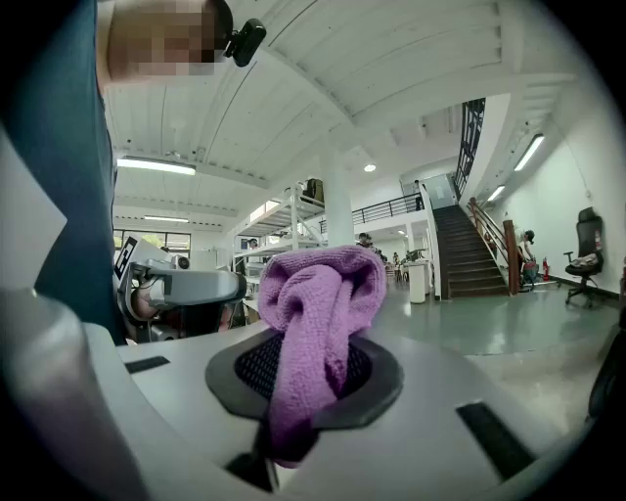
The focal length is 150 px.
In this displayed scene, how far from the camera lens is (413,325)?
62.01 inches

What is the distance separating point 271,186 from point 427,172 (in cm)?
788.2

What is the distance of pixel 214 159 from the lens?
1916 millimetres

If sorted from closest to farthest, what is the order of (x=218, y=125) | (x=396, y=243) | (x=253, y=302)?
(x=218, y=125) < (x=253, y=302) < (x=396, y=243)

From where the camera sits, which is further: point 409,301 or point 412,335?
point 409,301

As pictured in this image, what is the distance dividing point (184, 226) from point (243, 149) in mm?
4825

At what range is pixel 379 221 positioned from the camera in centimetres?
700.3

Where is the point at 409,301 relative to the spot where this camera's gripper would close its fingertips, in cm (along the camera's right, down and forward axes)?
(194.3, 101.6, 242.0)

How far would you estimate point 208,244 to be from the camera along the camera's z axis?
514.6 cm

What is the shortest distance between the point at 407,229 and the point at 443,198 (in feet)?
9.23

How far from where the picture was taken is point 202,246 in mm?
5001

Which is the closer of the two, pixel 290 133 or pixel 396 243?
pixel 290 133

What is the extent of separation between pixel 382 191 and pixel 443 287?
607.7cm

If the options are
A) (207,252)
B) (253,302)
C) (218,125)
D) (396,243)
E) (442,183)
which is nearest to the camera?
(218,125)

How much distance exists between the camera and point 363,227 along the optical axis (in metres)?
7.55

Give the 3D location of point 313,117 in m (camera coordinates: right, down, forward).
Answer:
(0.022, -1.570, 1.443)

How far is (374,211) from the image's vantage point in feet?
23.79

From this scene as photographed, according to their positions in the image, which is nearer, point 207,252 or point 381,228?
point 207,252

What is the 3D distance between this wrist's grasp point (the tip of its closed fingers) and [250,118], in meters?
2.13

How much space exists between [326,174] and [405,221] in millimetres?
6072

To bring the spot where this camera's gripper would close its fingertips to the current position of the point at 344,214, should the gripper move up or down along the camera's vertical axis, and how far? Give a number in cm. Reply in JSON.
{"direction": "up", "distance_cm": 42.2}

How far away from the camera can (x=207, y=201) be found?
10.722ft

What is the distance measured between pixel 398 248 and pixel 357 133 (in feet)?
26.30

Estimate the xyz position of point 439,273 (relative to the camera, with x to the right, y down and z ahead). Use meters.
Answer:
(2.404, 0.479, 2.248)

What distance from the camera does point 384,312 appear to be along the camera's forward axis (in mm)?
2220

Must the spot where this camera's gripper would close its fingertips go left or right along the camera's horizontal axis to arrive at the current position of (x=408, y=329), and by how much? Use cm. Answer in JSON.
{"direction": "right", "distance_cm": 120.5}

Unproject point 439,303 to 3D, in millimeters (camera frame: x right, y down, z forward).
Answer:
(2296, 1002, 2069)
